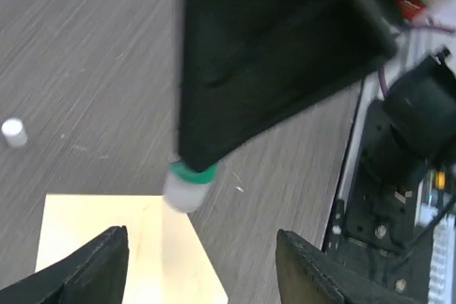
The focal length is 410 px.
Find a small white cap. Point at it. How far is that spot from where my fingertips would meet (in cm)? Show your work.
Where the fingertips would meet: at (200, 237), depth ≈ 14.9 cm
Small white cap: at (12, 127), depth ≈ 39.9 cm
Forward = object depth - fingertip depth = 39.9 - 14.9 = 25.0 cm
Right of the fingertips ≈ -19.0 cm
Down from the fingertips ≈ -7.9 cm
Straight-line distance = sqrt(forward^2 + right^2 + down^2) = sqrt(25.0^2 + (-19.0)^2 + (-7.9)^2) = 32.4 cm
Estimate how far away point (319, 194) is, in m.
0.431
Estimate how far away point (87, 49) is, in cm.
49.1
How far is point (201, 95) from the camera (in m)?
0.130
